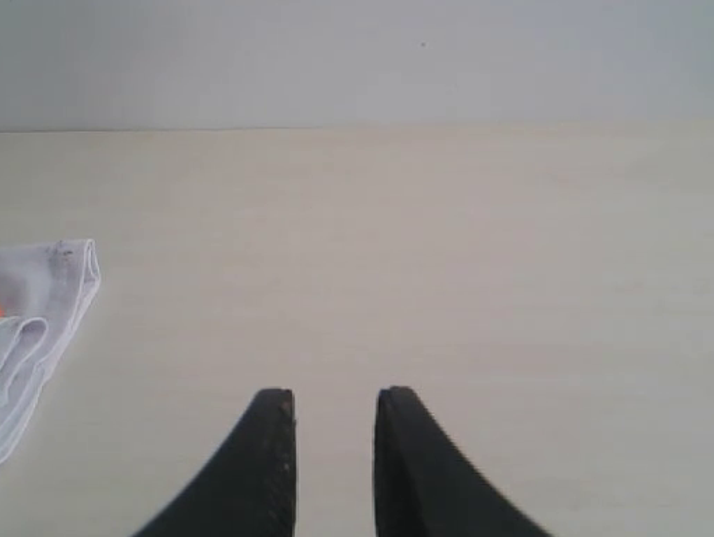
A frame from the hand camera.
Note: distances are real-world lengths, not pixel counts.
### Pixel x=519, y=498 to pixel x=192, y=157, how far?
roughly 42.2 cm

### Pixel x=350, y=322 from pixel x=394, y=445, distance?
roughly 32.9 cm

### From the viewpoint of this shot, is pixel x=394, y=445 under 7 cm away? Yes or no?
no

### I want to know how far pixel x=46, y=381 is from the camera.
roughly 38.1 cm

